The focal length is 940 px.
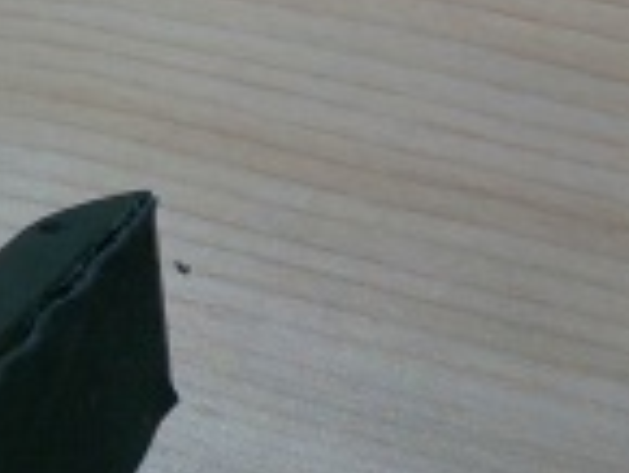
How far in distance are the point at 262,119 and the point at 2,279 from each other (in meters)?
0.080

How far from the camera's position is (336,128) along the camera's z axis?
15.2 centimetres

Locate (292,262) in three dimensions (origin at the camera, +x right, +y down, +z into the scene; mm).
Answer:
(-3, 4, 139)

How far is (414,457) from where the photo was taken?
120mm

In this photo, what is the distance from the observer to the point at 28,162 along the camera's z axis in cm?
15.5

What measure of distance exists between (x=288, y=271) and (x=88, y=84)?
0.052 metres

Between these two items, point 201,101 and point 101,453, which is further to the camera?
point 201,101

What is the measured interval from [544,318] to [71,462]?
7.0cm

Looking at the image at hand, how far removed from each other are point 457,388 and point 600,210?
0.117 ft

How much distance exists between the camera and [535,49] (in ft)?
0.512

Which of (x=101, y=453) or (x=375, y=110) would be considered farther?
(x=375, y=110)

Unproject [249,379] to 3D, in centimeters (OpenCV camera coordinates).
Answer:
(-0.8, 1.9, 12.9)

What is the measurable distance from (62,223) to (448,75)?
0.273ft

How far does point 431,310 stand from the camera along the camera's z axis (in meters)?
0.131

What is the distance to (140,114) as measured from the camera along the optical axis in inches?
6.22

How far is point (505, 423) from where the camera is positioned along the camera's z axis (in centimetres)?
12.1

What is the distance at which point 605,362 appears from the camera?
0.405 ft

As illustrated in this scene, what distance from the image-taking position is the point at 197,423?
12.7 centimetres

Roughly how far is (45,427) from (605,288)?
81 mm

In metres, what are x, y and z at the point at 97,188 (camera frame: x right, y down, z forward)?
(-0.032, -0.008, 0.151)
